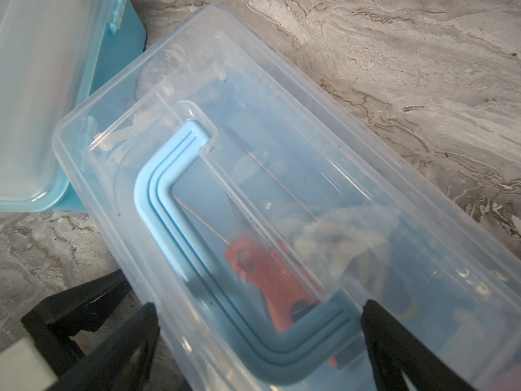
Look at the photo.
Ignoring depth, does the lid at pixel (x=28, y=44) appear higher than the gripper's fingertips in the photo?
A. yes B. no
A. yes
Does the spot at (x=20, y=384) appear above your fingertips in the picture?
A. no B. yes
A. no
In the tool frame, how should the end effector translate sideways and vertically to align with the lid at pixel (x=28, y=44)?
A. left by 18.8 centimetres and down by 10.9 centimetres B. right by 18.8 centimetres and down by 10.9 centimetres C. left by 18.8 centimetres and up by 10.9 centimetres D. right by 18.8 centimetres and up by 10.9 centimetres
C. left by 18.8 centimetres and up by 10.9 centimetres
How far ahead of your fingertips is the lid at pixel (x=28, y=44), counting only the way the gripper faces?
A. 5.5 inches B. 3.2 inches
A. 5.5 inches
